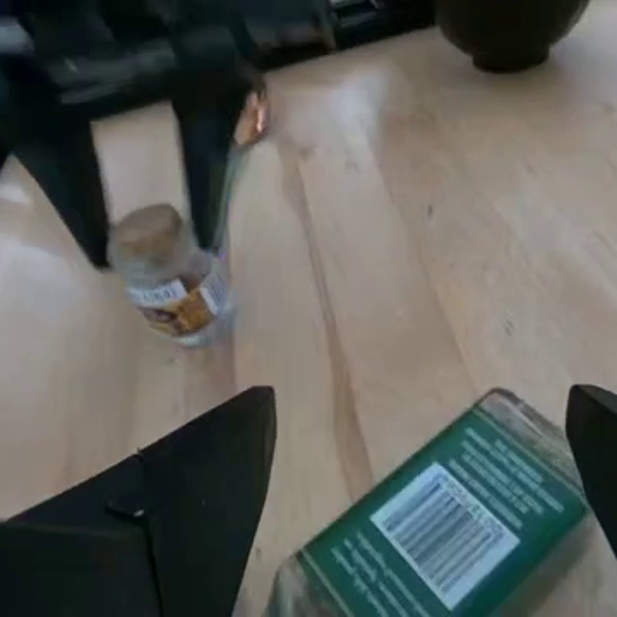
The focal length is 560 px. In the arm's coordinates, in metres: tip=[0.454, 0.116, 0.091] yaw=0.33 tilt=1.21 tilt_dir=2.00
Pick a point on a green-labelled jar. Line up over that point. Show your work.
Green-labelled jar: at (449, 504)
Spot straight below the gripper: (448, 508)
Error right in the image ≈ 0.000 m
Error up in the image ≈ 0.001 m
Image right, in the arm's axes = (cos(yaw), sin(yaw)) = (cos(0.33), sin(0.33)) = (0.946, 0.324)
Image up, in the arm's axes = (-sin(yaw), cos(yaw)) = (-0.324, 0.946)
Move = error right × image right + error up × image up = 0.000 × (0.946, 0.324) + 0.001 × (-0.324, 0.946) = (0.000, 0.001) m
Target = tip + move = (0.454, 0.116) + (0.000, 0.001) = (0.454, 0.117) m
Distance to move = √(0.000² + 0.001²) = 0.001 m
Already lined up (within 0.02 m)? 0.001 < 0.02, so yes
